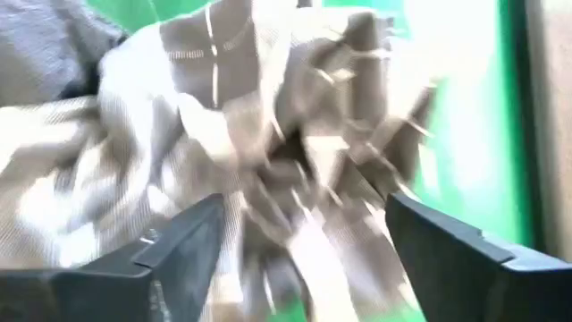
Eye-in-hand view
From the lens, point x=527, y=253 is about 6.4 cm away.
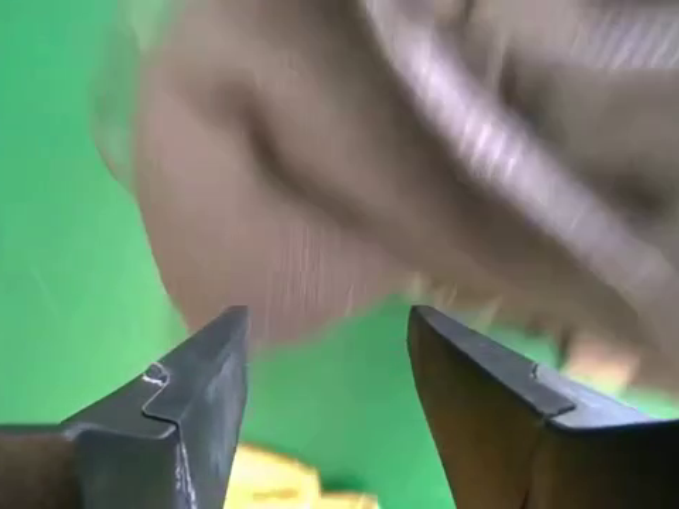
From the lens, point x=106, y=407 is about 5.9 cm away.
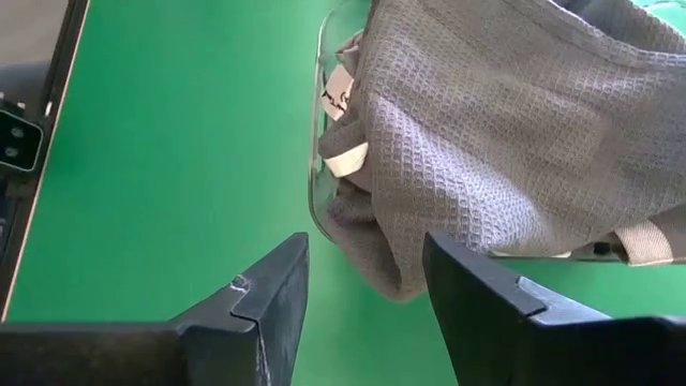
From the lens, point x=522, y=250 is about 15.0 cm away.
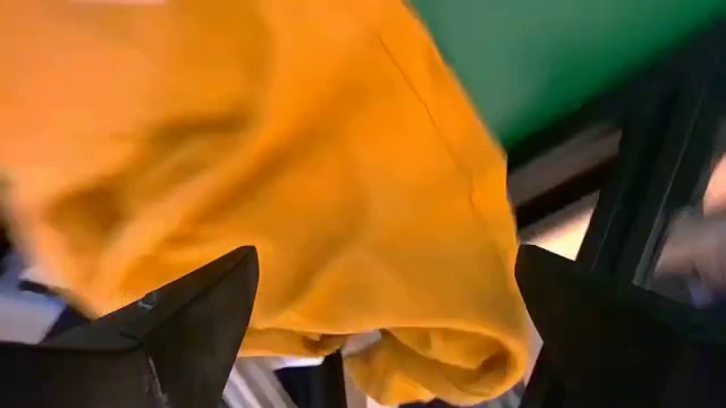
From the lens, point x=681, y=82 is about 14.1 cm away.
